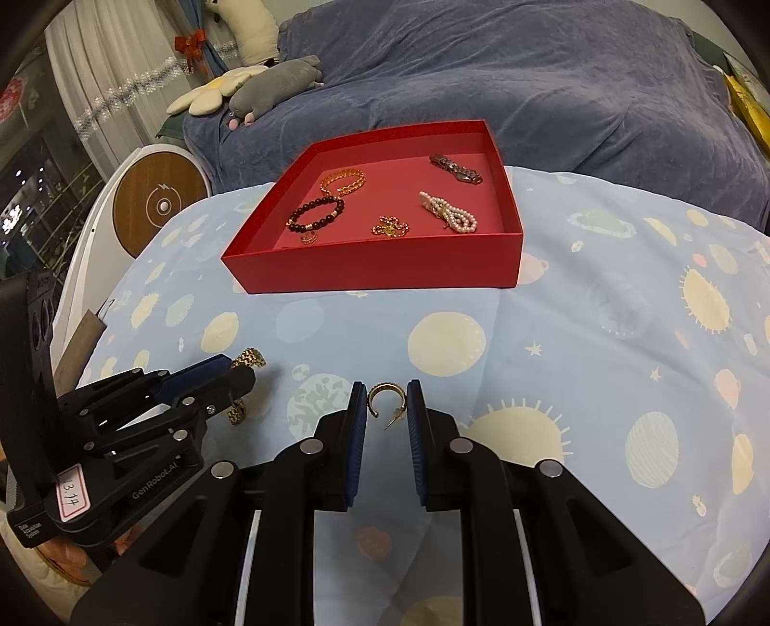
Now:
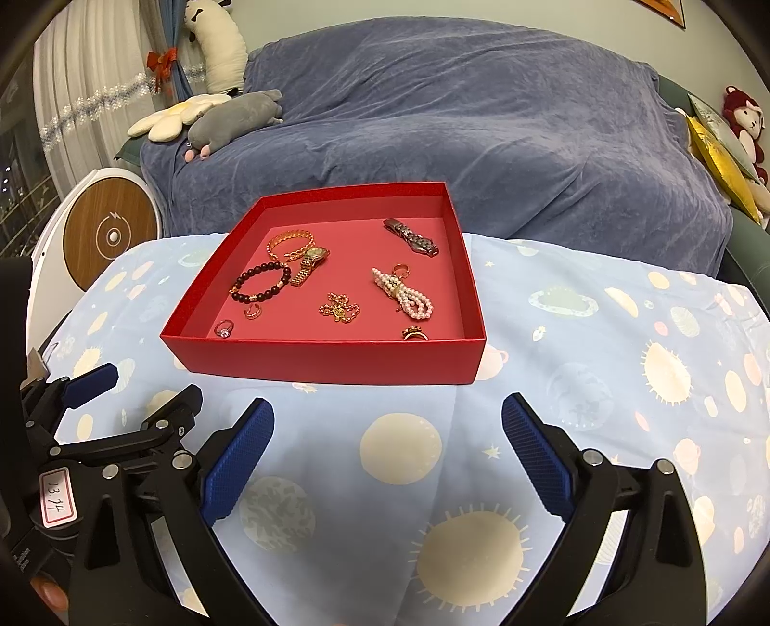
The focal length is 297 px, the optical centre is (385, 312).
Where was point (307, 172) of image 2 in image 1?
[354, 127]
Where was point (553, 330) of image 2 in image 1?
[591, 245]
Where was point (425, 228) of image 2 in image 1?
[468, 161]
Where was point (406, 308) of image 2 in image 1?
[452, 224]
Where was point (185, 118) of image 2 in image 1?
[224, 91]
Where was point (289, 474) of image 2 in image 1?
[339, 370]
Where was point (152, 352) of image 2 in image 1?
[210, 284]
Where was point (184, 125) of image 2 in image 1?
[224, 97]
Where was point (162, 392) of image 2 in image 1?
[221, 315]
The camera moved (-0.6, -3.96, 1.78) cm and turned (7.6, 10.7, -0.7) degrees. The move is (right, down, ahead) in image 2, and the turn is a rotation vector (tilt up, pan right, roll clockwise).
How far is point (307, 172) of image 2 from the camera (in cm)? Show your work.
Same point in image 1: (354, 127)
Lens distortion: too large to triangulate
Depth by eye ~ 75.6 cm
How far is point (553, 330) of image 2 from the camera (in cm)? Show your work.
Same point in image 1: (591, 245)
Lens distortion: too large to triangulate
Depth by eye ~ 21.5 cm
